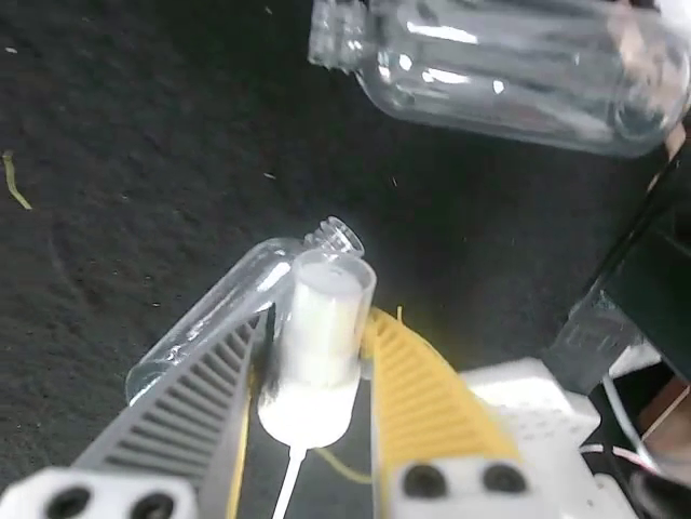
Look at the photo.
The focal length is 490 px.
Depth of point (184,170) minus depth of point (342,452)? -64 mm
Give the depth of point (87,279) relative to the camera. 222 mm
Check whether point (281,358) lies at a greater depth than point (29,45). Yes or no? no
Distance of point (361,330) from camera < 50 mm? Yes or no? no
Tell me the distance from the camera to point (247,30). 176 mm
